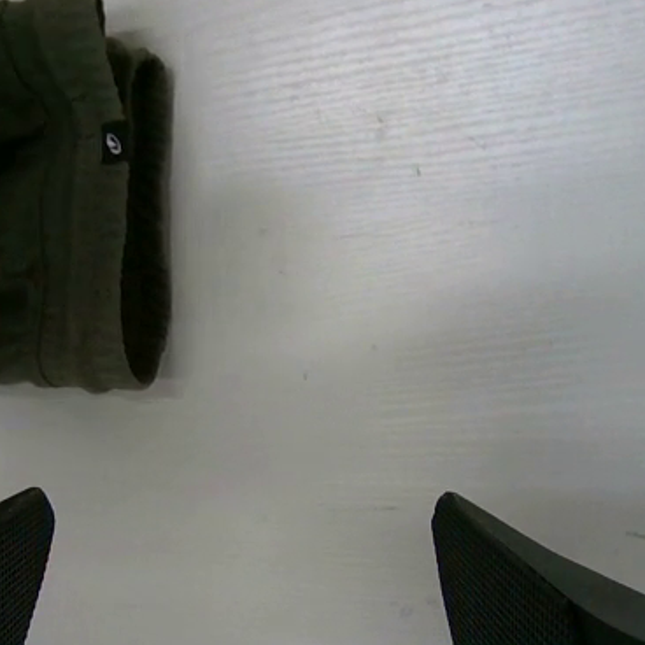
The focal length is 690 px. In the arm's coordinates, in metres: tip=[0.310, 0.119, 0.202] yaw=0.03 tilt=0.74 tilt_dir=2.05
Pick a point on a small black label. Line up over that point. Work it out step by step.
Small black label: at (114, 134)
Where the gripper would land: (405, 373)
Error right in the image ≈ -0.127 m
Error up in the image ≈ 0.106 m
Image right, in the arm's axes = (cos(yaw), sin(yaw)) = (cos(0.03), sin(0.03)) = (1.000, 0.030)
Image up, in the arm's axes = (-sin(yaw), cos(yaw)) = (-0.030, 1.000)
Move = error right * image right + error up * image up = -0.127 * (1.000, 0.030) + 0.106 * (-0.030, 1.000) = (-0.130, 0.102) m
New position = tip + move = (0.310, 0.119) + (-0.130, 0.102) = (0.180, 0.221) m
Length of the move = sqrt((-0.130)^2 + 0.102^2) = 0.165 m
Lined up before moving (within 0.02 m)? 0.165 >= 0.02, so no
